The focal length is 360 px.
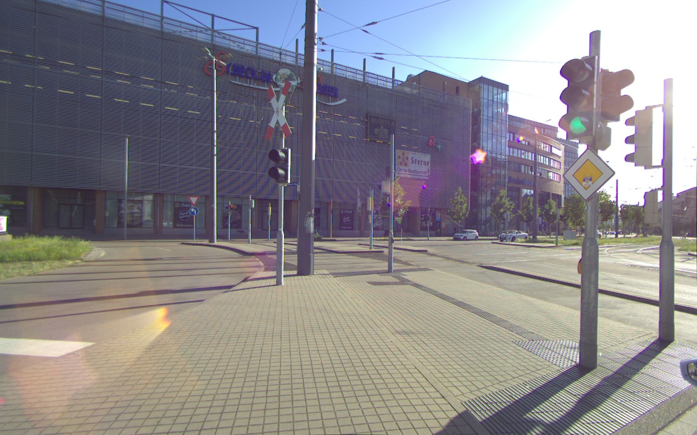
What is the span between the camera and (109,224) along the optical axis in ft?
124

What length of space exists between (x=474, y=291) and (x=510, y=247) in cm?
2166

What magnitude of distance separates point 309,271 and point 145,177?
36.2 metres

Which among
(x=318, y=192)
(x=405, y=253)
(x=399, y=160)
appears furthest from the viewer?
(x=399, y=160)

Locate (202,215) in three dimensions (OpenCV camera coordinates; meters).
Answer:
(-17.74, -0.54, 42.48)

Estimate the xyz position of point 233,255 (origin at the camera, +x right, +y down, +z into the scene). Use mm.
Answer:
(-5376, 1540, 16301)

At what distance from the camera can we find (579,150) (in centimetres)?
402

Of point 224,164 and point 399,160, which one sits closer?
point 224,164

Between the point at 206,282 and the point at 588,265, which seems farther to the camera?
the point at 588,265

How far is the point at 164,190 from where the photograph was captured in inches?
1587

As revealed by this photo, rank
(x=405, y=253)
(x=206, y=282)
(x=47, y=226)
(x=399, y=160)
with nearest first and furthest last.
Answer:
(x=206, y=282)
(x=405, y=253)
(x=47, y=226)
(x=399, y=160)

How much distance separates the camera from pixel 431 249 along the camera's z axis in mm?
23656

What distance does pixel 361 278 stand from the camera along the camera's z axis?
979 centimetres

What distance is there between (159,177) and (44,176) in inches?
388

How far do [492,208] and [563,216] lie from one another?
29.6 metres

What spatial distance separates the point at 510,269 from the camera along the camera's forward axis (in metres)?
12.6

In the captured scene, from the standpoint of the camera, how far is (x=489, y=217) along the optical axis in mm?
70885

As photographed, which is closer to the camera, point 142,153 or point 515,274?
point 515,274

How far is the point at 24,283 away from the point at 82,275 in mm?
1499

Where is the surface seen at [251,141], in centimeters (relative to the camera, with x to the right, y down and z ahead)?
(-1254, -949, 4490)

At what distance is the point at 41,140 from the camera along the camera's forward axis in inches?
1356

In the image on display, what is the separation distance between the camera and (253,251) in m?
17.4

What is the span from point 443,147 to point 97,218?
50352mm
